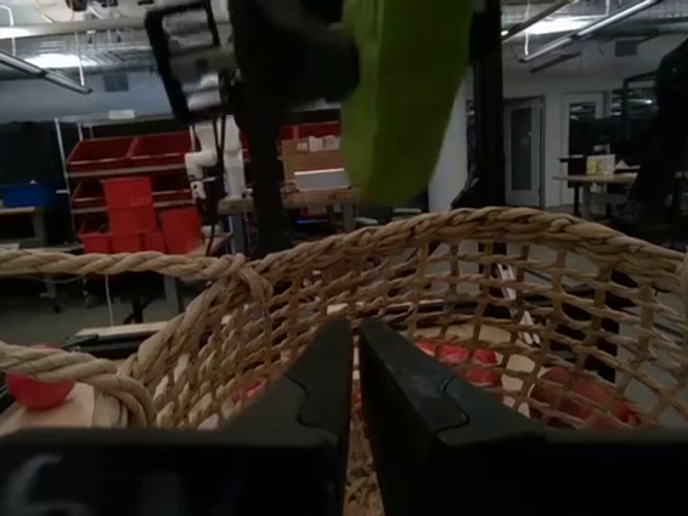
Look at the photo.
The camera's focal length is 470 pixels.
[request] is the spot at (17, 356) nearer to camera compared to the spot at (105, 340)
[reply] yes
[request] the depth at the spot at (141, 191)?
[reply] 209.9 cm
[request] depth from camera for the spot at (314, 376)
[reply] 7.4 cm
